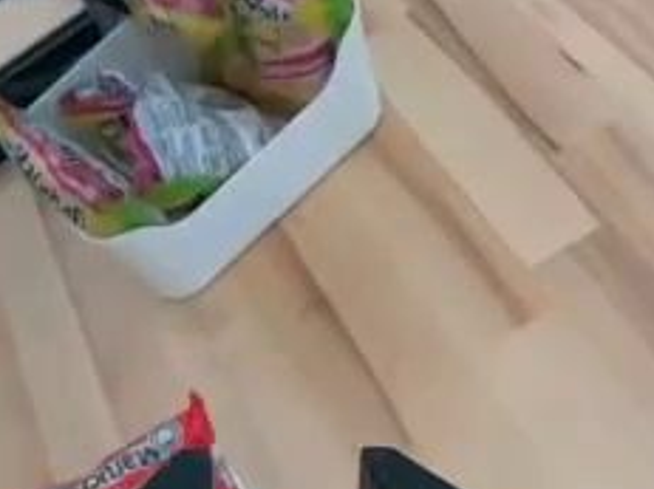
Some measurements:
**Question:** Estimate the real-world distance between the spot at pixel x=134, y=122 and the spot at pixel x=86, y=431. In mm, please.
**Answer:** approx. 176 mm

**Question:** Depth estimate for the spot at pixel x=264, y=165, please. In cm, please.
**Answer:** approx. 51.5 cm

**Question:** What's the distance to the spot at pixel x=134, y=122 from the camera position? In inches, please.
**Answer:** approx. 19.4 in

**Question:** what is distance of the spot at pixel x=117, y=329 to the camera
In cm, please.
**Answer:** approx. 54.1 cm

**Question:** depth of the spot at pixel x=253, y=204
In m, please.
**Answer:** approx. 0.526 m

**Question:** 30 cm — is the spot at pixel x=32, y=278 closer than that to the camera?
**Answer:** no

